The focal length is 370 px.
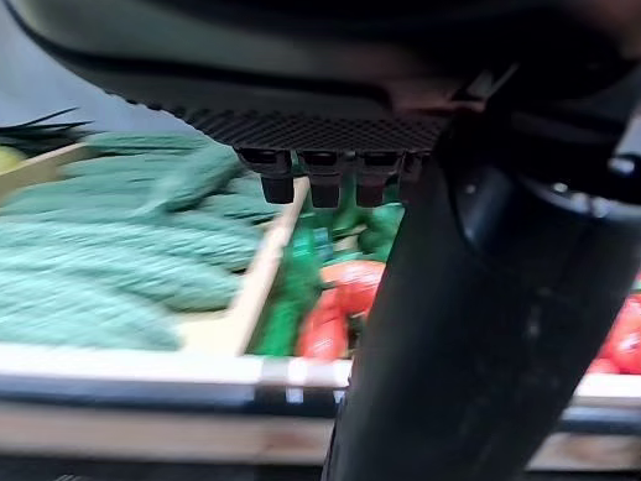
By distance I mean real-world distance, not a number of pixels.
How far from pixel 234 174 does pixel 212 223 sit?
4.37 inches

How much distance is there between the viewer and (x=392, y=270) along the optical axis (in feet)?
0.207

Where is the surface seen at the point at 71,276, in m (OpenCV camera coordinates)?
(-0.176, 0.026, 0.285)

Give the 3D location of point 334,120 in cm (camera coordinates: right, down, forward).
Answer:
(0.3, -2.2, 6.8)

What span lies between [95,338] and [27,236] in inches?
6.45

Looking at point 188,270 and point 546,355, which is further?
point 188,270

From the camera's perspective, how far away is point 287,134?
79 millimetres

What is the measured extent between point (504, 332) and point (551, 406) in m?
0.017

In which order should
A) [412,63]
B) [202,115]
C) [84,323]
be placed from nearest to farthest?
[412,63] < [202,115] < [84,323]

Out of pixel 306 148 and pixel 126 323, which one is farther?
pixel 126 323

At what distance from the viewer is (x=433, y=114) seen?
0.194 ft

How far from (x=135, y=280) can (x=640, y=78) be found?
30.2 cm

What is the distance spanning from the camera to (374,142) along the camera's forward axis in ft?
0.260

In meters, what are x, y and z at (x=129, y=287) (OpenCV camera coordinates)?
(-0.134, 0.034, 0.279)

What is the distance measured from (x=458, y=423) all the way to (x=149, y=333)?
8.83 inches

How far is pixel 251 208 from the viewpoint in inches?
15.87

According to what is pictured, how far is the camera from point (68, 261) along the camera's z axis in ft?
0.985

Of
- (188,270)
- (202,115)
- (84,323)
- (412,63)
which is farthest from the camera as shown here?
(188,270)

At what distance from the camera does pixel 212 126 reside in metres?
0.078

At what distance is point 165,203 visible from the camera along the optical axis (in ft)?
1.249

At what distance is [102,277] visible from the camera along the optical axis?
0.285 meters

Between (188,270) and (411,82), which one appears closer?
(411,82)

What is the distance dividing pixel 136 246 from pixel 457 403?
0.321 meters
